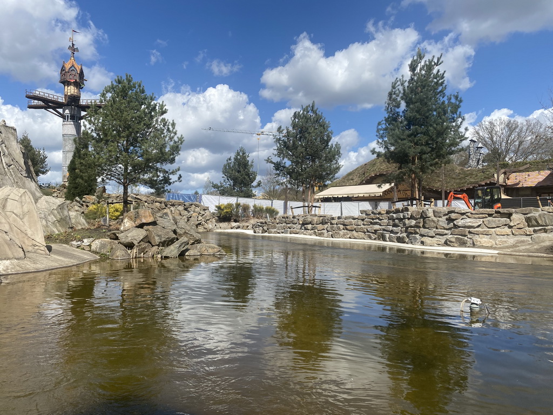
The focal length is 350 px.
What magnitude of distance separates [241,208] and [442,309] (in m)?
37.4

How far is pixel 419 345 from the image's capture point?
4.68 metres

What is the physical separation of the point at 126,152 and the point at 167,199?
1677 cm

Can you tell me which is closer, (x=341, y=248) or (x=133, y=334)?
(x=133, y=334)

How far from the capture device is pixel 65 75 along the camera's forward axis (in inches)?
2308

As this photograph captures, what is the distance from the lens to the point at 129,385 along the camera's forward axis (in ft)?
11.3

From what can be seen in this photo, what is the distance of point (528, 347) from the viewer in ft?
15.2

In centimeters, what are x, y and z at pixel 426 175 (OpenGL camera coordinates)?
(1361, 292, -3180)

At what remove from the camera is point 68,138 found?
55.9 metres

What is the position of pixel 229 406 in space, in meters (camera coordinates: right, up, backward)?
(-0.42, -1.75, -3.10)

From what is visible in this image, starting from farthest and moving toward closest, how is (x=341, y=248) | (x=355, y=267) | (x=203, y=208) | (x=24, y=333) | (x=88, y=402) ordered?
(x=203, y=208) > (x=341, y=248) > (x=355, y=267) > (x=24, y=333) > (x=88, y=402)

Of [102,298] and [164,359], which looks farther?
[102,298]

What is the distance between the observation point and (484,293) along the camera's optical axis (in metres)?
8.01

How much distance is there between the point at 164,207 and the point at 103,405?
35931 mm

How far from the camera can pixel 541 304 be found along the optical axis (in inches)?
276

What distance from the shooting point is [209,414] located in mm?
2961

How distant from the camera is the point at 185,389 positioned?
338cm

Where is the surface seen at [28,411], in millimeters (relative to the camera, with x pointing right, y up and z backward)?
(-2068, -1703, -2924)

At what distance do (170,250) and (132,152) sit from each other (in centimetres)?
1267

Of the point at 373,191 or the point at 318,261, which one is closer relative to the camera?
the point at 318,261

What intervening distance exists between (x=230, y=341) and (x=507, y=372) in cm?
329

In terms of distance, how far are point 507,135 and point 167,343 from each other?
59.1 m

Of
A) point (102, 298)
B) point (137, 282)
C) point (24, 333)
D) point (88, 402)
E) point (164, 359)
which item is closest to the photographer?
point (88, 402)
